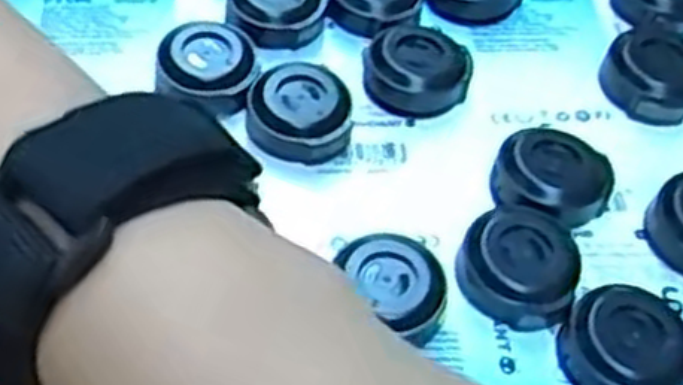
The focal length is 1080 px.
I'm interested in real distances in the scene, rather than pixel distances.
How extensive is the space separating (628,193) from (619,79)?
0.042 m

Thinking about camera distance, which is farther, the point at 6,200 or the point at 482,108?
the point at 482,108

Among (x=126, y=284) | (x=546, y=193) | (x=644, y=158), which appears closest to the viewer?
(x=126, y=284)

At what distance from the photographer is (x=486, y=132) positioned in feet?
1.064

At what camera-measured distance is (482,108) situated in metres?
0.329

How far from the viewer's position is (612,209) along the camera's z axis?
304 mm

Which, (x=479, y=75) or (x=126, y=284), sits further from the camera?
(x=479, y=75)

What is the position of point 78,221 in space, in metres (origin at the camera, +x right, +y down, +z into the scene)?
(-0.042, 0.005, 0.169)

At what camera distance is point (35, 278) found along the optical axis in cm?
17.0

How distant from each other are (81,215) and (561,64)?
0.208m

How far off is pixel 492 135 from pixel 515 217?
4.1cm

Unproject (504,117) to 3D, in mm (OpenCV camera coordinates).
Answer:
(48, -23, 326)

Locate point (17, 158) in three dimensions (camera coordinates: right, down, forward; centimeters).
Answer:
(-5.4, -0.6, 17.7)

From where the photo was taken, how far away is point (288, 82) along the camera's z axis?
309mm

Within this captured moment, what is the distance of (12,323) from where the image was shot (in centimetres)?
17.2

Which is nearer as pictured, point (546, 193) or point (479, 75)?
point (546, 193)

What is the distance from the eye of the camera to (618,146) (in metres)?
0.324

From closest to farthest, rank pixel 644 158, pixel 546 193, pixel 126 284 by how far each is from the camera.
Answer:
pixel 126 284 → pixel 546 193 → pixel 644 158

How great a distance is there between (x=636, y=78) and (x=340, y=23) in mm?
91

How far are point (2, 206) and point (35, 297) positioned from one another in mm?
16

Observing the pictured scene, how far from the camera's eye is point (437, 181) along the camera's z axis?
0.311m

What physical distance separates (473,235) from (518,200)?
0.016 meters

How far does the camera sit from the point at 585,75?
33.7 centimetres
